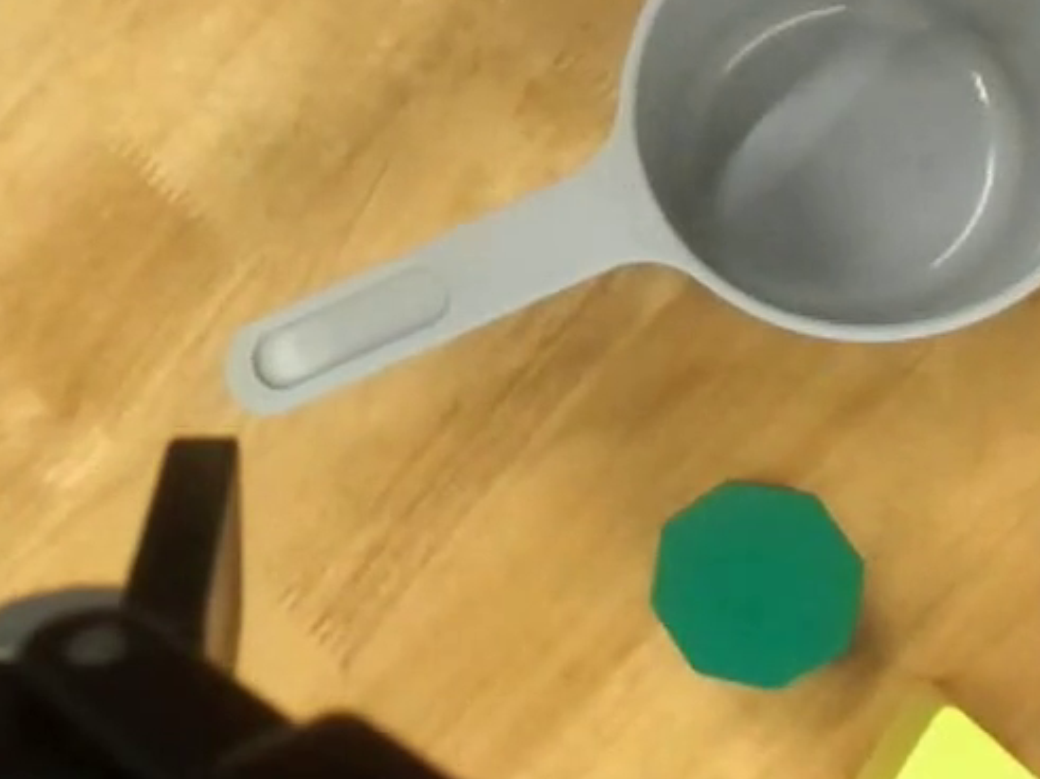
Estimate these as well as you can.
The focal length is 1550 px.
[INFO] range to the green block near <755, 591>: 28.6 cm.
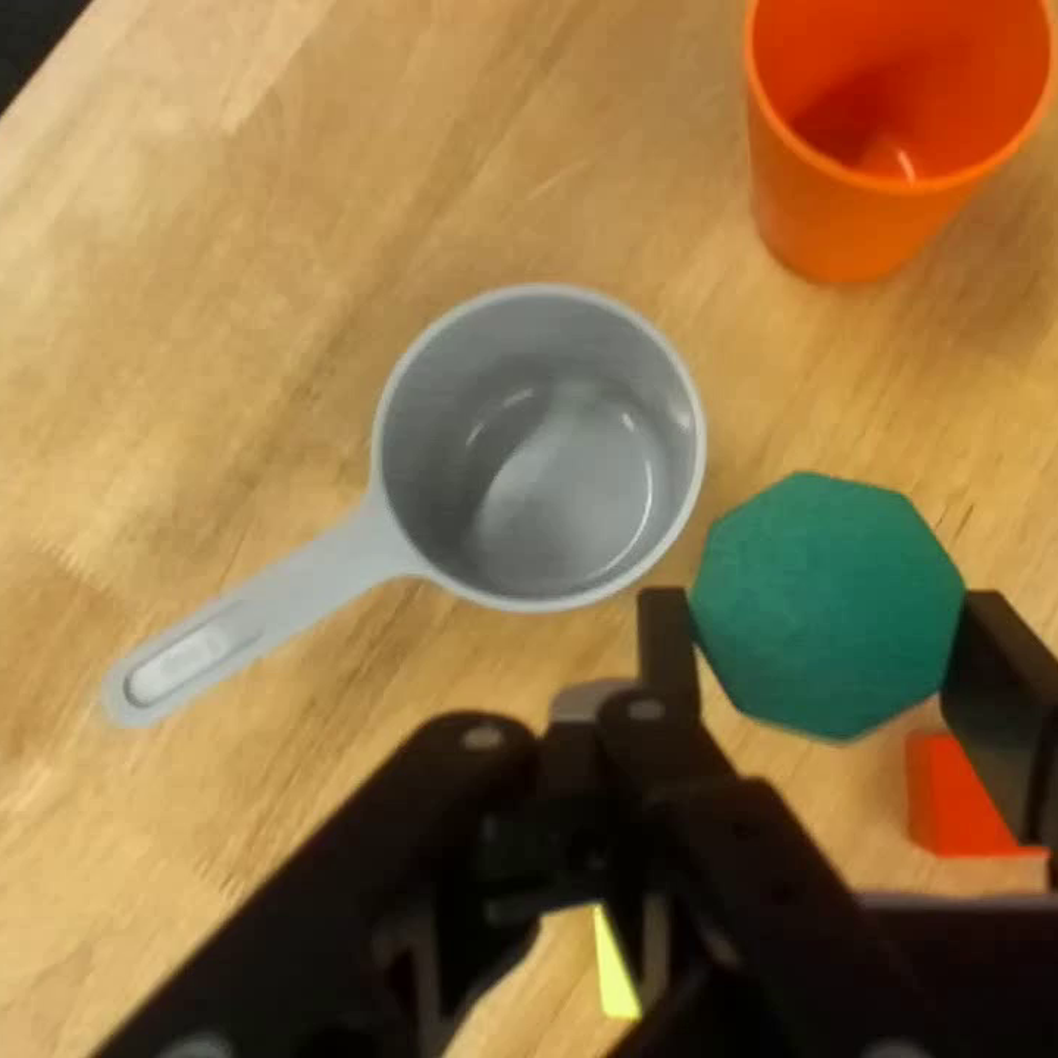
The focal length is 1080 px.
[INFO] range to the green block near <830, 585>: 16.0 cm.
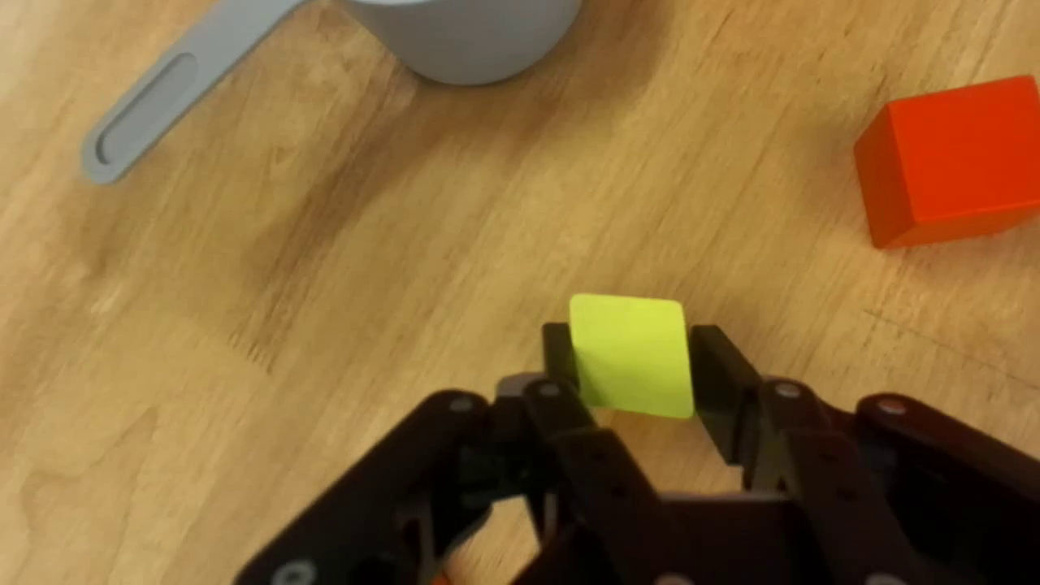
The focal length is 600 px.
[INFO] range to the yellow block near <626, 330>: 15.4 cm.
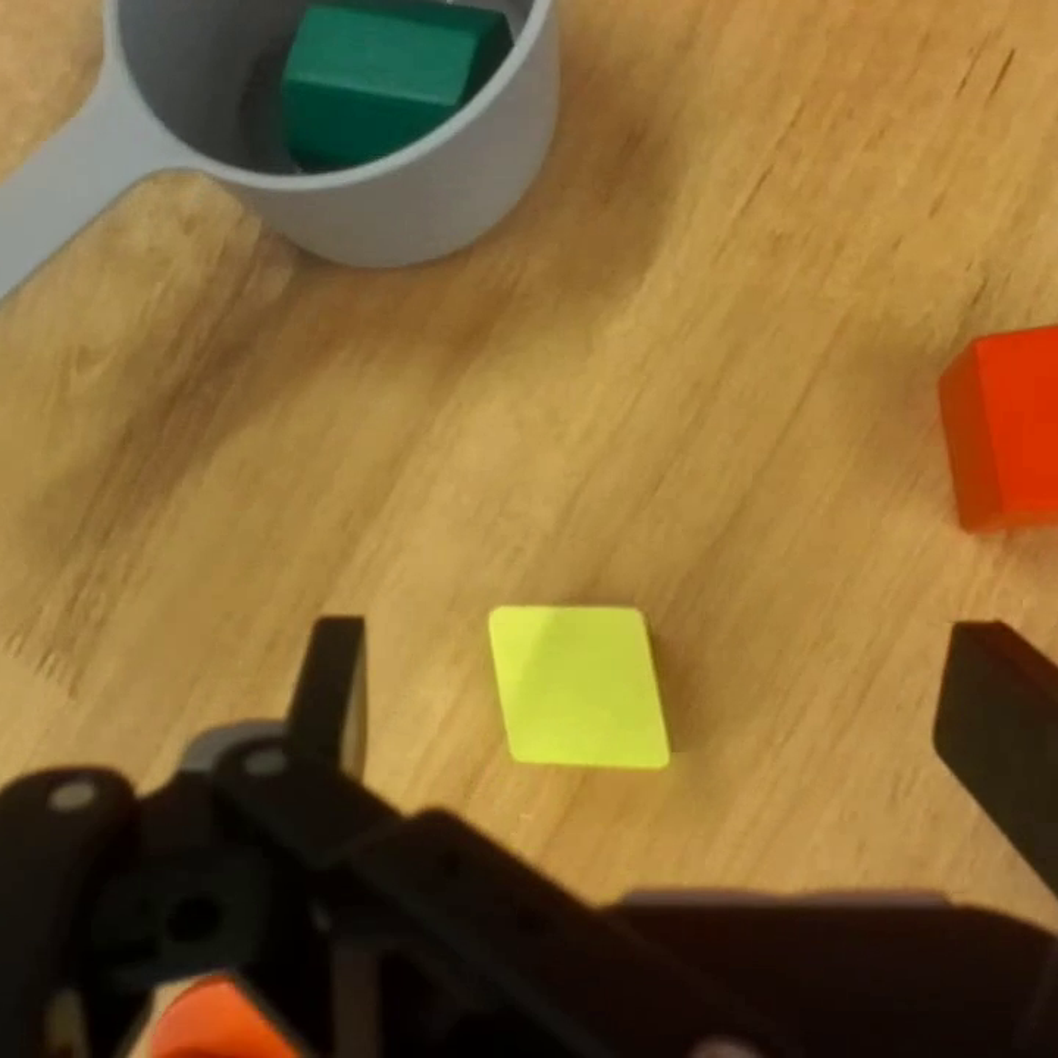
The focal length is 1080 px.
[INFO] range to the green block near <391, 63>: 20.8 cm.
